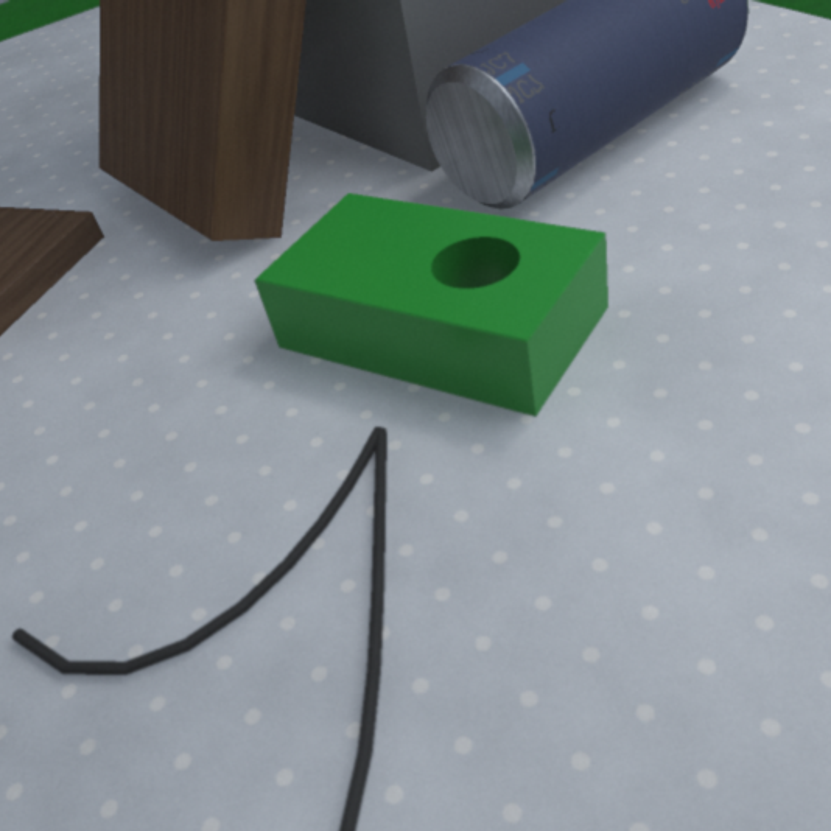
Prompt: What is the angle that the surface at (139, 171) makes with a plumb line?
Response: Around 26 deg.

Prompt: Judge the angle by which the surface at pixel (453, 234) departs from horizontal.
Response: Around 2 deg.

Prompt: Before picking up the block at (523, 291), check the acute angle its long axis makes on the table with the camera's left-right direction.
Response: Around 31 deg.

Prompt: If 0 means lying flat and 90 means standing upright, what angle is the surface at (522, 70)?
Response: Around 30 deg.

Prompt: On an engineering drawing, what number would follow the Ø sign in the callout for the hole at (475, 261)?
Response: Around 2.6 cm.

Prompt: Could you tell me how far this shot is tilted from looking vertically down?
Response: Around 48 deg.

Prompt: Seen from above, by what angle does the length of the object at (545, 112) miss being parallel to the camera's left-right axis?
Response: Around 42 deg.

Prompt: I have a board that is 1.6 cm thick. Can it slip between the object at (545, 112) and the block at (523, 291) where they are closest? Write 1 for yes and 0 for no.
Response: 1

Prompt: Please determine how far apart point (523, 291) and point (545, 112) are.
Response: Around 8.6 cm.

